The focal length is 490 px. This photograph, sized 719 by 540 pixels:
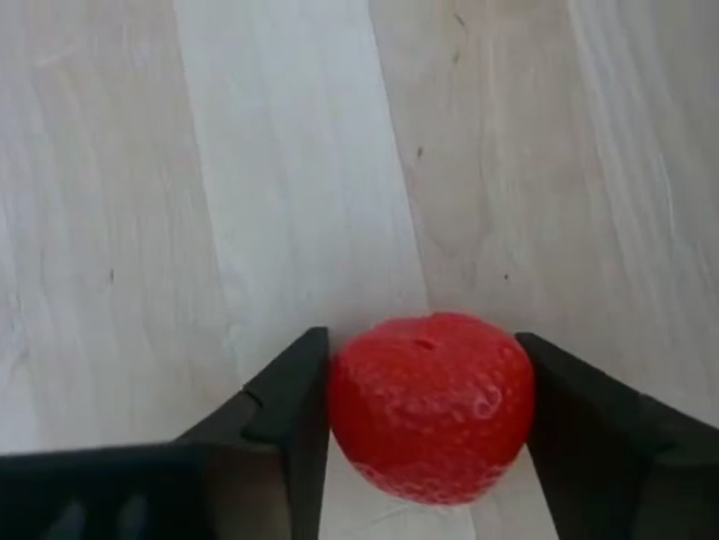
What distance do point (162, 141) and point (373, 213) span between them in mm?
50

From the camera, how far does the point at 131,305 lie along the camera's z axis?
109 mm

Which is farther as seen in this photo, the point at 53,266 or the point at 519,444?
the point at 53,266

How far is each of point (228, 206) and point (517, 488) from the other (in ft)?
0.29

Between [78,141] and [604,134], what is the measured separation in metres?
0.12

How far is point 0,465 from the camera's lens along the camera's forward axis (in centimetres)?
3.7

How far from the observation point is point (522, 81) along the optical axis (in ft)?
0.36

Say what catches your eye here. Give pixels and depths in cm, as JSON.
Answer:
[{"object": "bright red ball", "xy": [432, 404], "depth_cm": 7.5}]

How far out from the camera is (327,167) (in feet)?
0.36

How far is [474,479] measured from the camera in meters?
0.08

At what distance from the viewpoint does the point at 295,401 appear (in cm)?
7.3

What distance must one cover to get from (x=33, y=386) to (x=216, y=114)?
7.1 centimetres

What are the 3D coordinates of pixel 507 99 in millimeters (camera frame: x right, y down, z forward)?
(34, -39, 109)

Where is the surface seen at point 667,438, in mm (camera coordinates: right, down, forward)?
(39, 22, 59)

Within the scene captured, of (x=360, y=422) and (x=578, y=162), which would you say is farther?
(x=578, y=162)

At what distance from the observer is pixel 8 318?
0.362 ft

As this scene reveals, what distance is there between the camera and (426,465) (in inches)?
2.94
